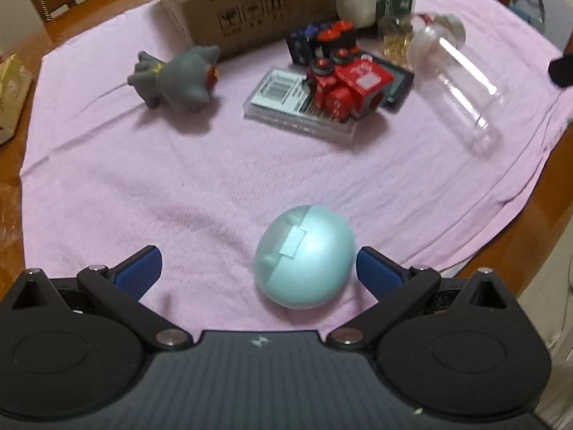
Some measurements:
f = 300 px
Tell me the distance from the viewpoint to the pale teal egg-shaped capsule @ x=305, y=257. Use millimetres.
approx. 147 millimetres
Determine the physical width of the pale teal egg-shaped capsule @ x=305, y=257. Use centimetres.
approx. 5.3 centimetres
